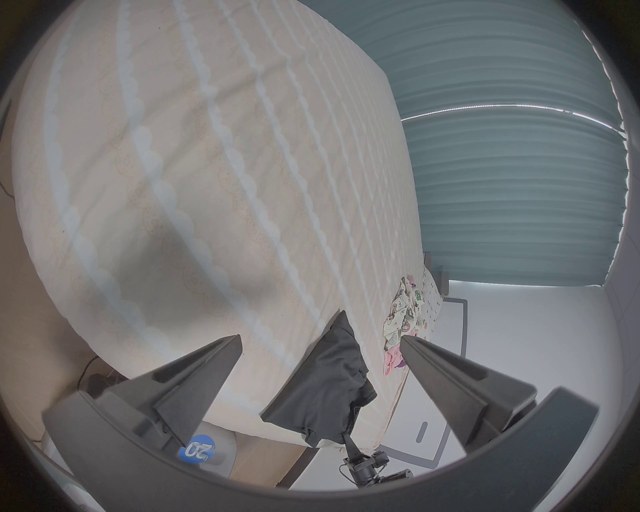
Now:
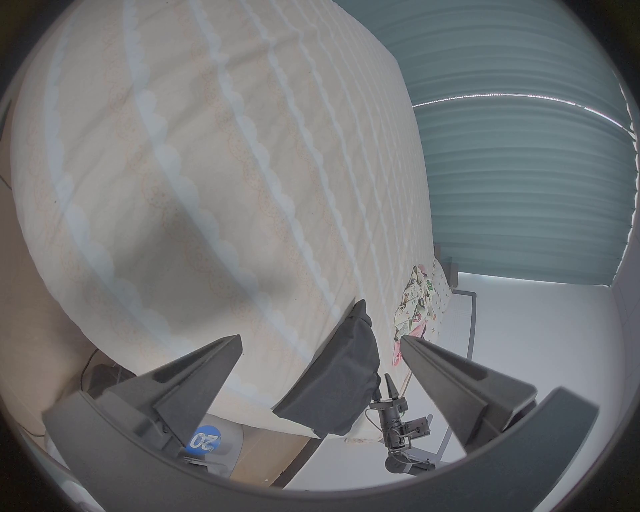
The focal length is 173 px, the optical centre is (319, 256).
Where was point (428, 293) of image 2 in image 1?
[417, 303]
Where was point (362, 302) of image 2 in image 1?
[342, 313]
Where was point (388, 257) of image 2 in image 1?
[374, 271]
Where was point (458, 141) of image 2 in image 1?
[447, 152]
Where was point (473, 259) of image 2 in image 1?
[463, 266]
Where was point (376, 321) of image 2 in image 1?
[363, 332]
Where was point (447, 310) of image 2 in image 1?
[439, 318]
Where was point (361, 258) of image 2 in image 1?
[346, 274]
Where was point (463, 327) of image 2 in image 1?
[455, 334]
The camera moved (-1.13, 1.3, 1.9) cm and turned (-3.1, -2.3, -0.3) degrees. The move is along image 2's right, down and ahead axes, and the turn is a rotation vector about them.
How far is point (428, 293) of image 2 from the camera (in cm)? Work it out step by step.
Same point in image 1: (417, 303)
Lens distortion: too large to triangulate
Depth by eye ~ 63.9 cm
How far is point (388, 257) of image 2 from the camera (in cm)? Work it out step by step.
Same point in image 1: (374, 271)
Lens distortion: small
Without the rotation = (374, 271) rotated by (3.1, 2.3, 0.3) degrees = (381, 262)
Parallax in x = 381 - 388 = -7 px, too small to triangulate
Depth by eye ~ 41.3 cm
